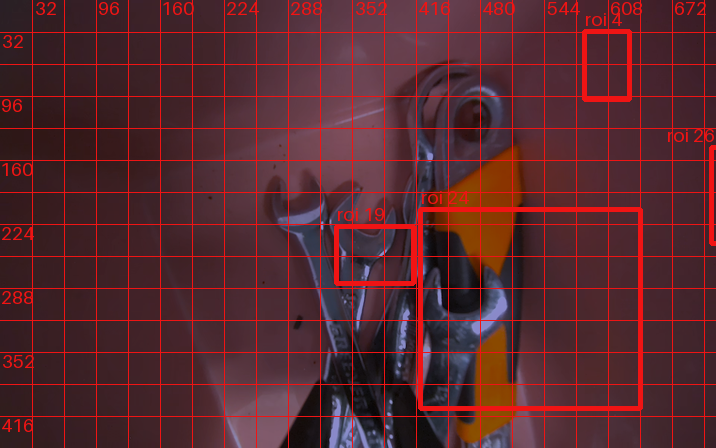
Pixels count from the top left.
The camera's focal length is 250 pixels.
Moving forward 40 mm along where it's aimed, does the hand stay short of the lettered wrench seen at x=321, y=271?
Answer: no
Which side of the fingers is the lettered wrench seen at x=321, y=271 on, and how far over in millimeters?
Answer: The lateral move that lines the hand up with the lettered wrench seen at x=321, y=271 is 14 mm to the left.
